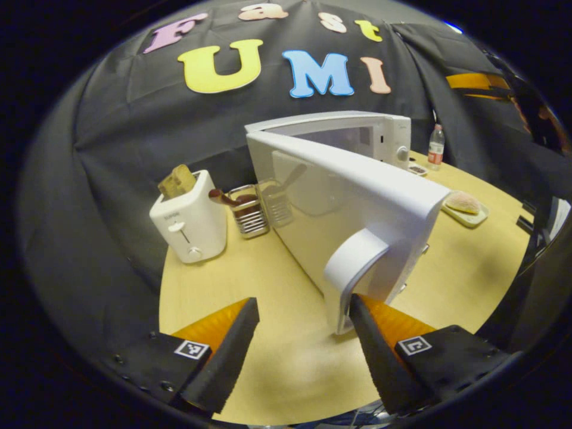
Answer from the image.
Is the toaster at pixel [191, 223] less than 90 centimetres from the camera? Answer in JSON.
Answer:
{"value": true}
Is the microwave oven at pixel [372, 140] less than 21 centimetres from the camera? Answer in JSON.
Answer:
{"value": false}
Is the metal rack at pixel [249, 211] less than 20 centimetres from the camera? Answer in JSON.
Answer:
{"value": false}
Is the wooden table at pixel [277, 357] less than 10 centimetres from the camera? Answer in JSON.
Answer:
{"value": false}
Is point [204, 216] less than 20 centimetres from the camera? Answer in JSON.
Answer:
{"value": false}
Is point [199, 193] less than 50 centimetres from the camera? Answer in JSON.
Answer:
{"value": true}
